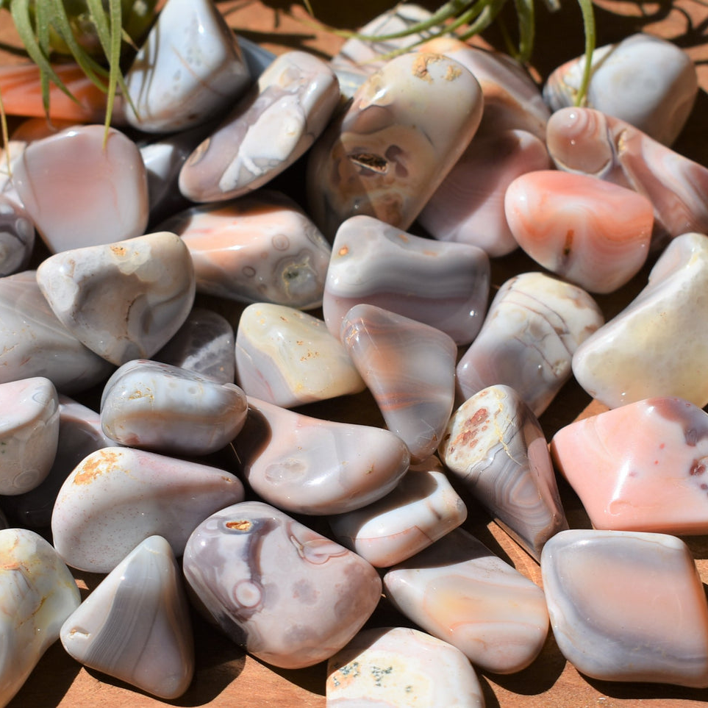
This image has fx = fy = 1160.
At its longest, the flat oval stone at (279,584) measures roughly 0.025 m.
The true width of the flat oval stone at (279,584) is 0.018 m.
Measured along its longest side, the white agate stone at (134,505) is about 0.026 m.
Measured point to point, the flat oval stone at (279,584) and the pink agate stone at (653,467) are 0.055 m apart.
